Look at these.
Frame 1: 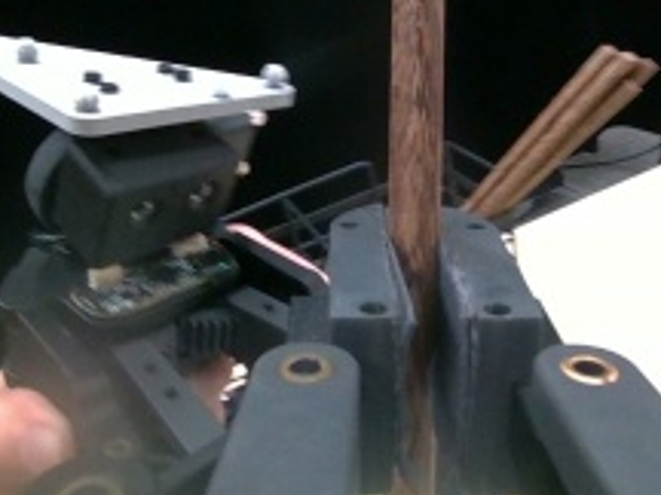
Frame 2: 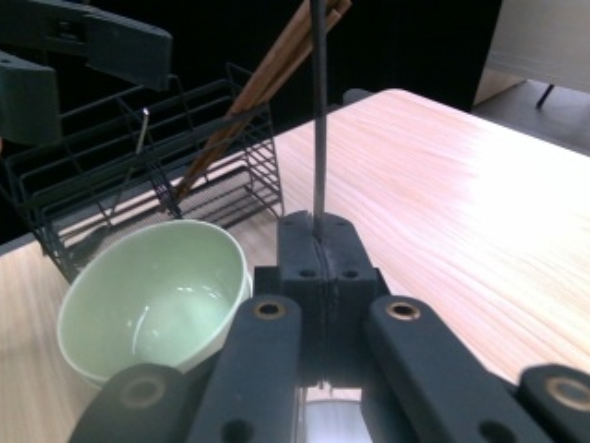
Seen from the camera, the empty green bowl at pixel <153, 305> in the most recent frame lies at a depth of 30 cm.
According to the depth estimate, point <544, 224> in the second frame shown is 37 cm from the camera.
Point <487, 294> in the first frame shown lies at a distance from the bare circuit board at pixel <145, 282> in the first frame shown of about 12 cm.
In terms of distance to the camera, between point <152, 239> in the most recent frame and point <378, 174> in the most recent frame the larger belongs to point <378, 174> in the most recent frame.
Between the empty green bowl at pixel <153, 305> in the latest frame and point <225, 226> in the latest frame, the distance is 13 cm.
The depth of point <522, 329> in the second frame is 30 cm.
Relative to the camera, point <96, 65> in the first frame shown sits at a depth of 19 cm.
